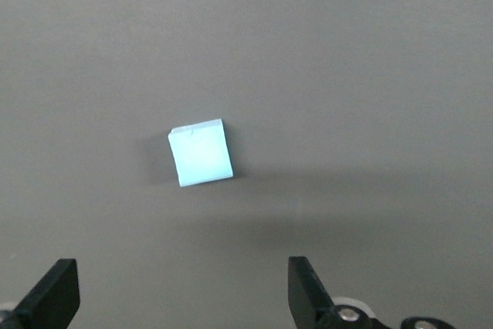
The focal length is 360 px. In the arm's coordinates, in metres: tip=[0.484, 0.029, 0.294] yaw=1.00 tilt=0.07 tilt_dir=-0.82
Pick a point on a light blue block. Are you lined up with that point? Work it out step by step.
Light blue block: pixel (199, 147)
Spot straight below the gripper: (202, 166)
Error right in the image ≈ -0.003 m
Error up in the image ≈ 0.021 m
Image right, in the arm's axes = (cos(yaw), sin(yaw)) = (cos(1.00), sin(1.00)) = (0.540, 0.841)
Image up, in the arm's axes = (-sin(yaw), cos(yaw)) = (-0.841, 0.540)
Move = error right · image right + error up · image up = -0.003 · (0.540, 0.841) + 0.021 · (-0.841, 0.540) = (-0.019, 0.009) m
New position = tip + move = (0.484, 0.029) + (-0.019, 0.009) = (0.465, 0.038) m
Distance to move = √((-0.019)² + 0.009²) = 0.021 m
Lined up (within 0.02 m)? 0.021 ≥ 0.02, so no
